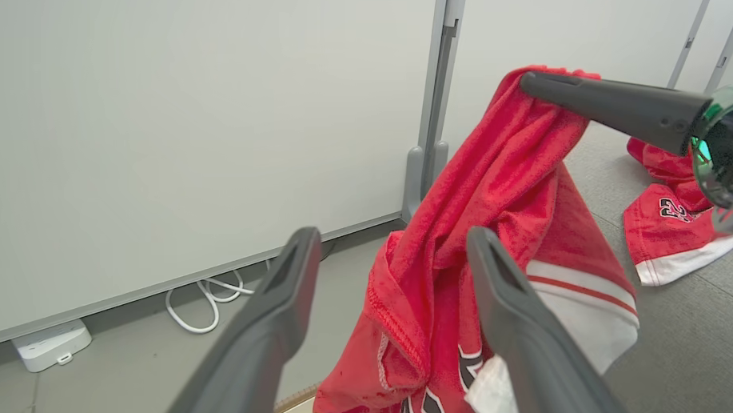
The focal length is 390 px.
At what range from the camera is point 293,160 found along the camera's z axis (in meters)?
0.723

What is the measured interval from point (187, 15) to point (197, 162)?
0.695 feet

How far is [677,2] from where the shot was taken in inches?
44.09

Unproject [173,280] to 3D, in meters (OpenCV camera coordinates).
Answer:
(-0.336, 0.130, 0.711)

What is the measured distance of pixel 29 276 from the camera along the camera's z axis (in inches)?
23.16

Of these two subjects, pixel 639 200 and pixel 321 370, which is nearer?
pixel 639 200

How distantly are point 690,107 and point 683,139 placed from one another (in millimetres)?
13

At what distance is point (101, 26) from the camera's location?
1.636 feet

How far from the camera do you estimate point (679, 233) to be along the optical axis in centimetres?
37.4

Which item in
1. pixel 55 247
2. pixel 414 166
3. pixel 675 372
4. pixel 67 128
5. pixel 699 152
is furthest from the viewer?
pixel 414 166

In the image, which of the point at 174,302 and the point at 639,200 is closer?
the point at 639,200

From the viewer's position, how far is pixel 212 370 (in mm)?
69

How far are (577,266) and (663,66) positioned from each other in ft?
4.986

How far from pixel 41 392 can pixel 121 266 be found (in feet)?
0.695

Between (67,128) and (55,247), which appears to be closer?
(67,128)

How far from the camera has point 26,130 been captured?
0.509 meters

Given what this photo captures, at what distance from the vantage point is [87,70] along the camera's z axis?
0.513m

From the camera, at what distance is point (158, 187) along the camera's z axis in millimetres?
625

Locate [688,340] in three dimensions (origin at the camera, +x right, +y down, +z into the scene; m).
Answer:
(0.324, 0.136, 0.355)

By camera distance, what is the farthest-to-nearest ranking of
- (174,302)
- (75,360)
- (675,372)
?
(174,302), (75,360), (675,372)

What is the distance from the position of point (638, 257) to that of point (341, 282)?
56.9 centimetres

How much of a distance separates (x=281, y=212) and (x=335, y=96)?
0.239 metres

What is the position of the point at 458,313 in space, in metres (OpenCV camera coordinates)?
(0.045, 0.053, 0.189)
